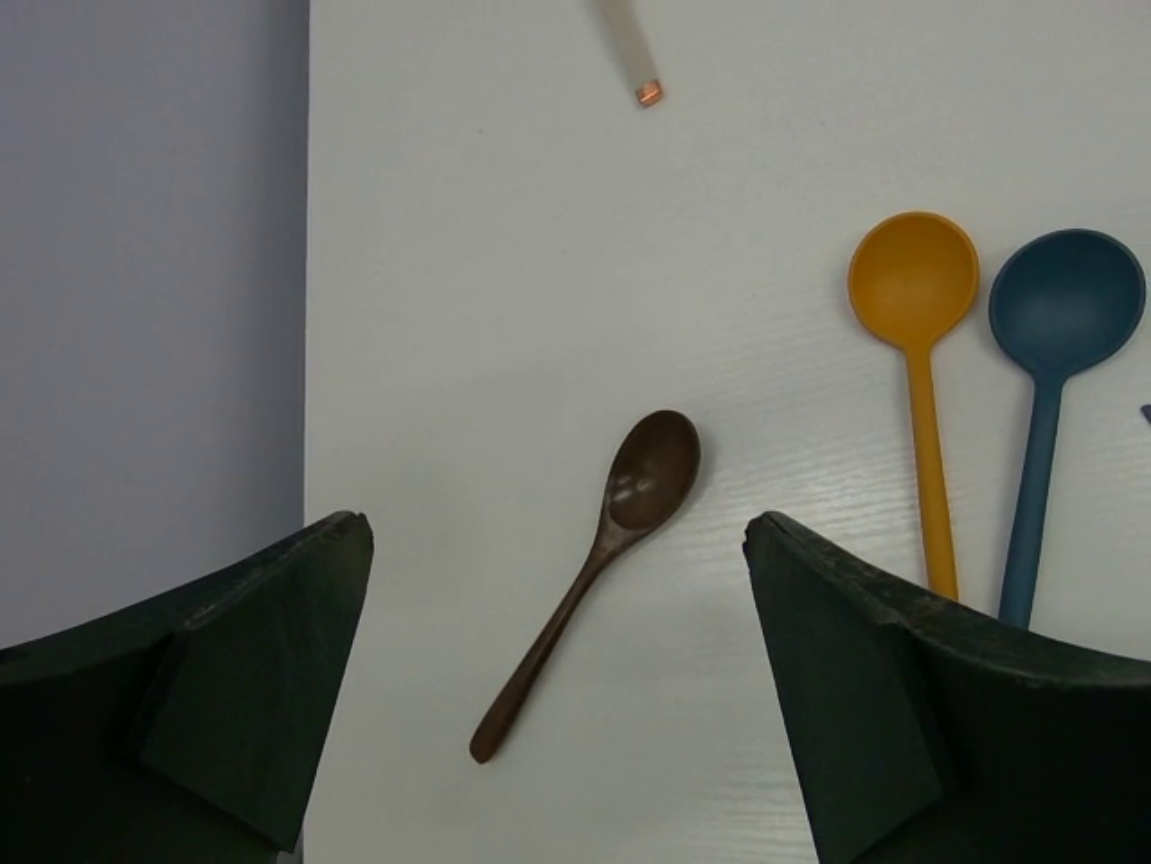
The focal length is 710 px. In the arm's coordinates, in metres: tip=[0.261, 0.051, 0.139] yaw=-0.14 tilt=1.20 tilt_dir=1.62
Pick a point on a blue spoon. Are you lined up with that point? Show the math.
Blue spoon: pixel (1069, 292)
Going straight down, the gripper lands at: (718, 566)
Offset right in the picture ≈ 0.122 m
Offset up in the picture ≈ 0.080 m
Picture right, in the arm's axes = (cos(yaw), sin(yaw)) = (cos(-0.14), sin(-0.14)) = (0.990, -0.140)
Picture up, in the arm's axes = (-sin(yaw), cos(yaw)) = (0.140, 0.990)
Move = offset right × picture right + offset up × picture up = 0.122 × (0.990, -0.140) + 0.080 × (0.140, 0.990) = (0.132, 0.062) m
New position = tip + move = (0.261, 0.051) + (0.132, 0.062) = (0.393, 0.113) m
Distance to move = √(0.132² + 0.062²) = 0.146 m
Lined up (within 0.02 m)? 0.146 ≥ 0.02, so no
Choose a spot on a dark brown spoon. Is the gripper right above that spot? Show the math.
Dark brown spoon: pixel (653, 472)
Going straight down, the gripper lands at: (718, 566)
Offset right in the picture ≈ -0.018 m
Offset up in the picture ≈ 0.034 m
Picture right, in the arm's axes = (cos(yaw), sin(yaw)) = (cos(-0.14), sin(-0.14)) = (0.990, -0.140)
Picture up, in the arm's axes = (-sin(yaw), cos(yaw)) = (0.140, 0.990)
Move = offset right × picture right + offset up × picture up = -0.018 × (0.990, -0.140) + 0.034 × (0.140, 0.990) = (-0.013, 0.036) m
New position = tip + move = (0.261, 0.051) + (-0.013, 0.036) = (0.248, 0.087) m
Distance to move = √((-0.013)² + 0.036²) = 0.038 m
Lined up (within 0.02 m)? 0.038 ≥ 0.02, so no
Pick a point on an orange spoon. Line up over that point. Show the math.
Orange spoon: pixel (912, 278)
Going straight down, the gripper lands at: (718, 566)
Offset right in the picture ≈ 0.078 m
Offset up in the picture ≈ 0.094 m
Picture right, in the arm's axes = (cos(yaw), sin(yaw)) = (cos(-0.14), sin(-0.14)) = (0.990, -0.140)
Picture up, in the arm's axes = (-sin(yaw), cos(yaw)) = (0.140, 0.990)
Move = offset right × picture right + offset up × picture up = 0.078 × (0.990, -0.140) + 0.094 × (0.140, 0.990) = (0.090, 0.082) m
New position = tip + move = (0.261, 0.051) + (0.090, 0.082) = (0.351, 0.133) m
Distance to move = √(0.090² + 0.082²) = 0.122 m
Lined up before the move (within 0.02 m)? 0.122 ≥ 0.02, so no
